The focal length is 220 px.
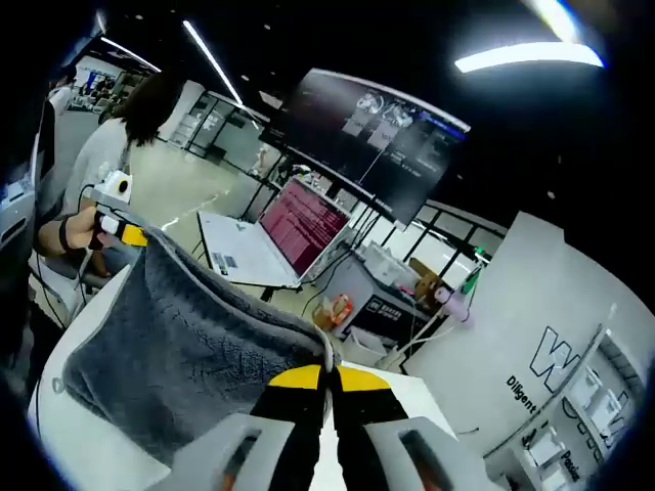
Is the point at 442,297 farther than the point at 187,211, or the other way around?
the point at 187,211

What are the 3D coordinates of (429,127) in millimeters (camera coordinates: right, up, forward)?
(254, 348, 427)

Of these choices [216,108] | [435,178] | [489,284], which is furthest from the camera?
[216,108]

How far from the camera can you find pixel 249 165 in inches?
186.35

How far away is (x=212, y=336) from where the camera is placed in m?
0.152

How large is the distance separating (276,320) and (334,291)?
239.8cm

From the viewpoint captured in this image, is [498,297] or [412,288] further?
[412,288]

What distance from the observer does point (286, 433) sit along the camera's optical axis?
49 millimetres

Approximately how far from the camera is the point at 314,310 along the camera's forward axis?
7.711 feet

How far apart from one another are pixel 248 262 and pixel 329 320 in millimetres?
1702

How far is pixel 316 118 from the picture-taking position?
0.550 metres

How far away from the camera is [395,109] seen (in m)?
0.454

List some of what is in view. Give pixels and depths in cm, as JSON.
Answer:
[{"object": "grey terry-cloth towel", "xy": [195, 348], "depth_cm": 15.2}]

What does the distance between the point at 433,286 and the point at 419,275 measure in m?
0.227

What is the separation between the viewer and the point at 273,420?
0.054 meters

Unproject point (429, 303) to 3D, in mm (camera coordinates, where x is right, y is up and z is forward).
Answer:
(1167, -462, 2314)

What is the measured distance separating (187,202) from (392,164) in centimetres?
297.0

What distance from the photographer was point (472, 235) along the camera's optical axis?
9.979 feet
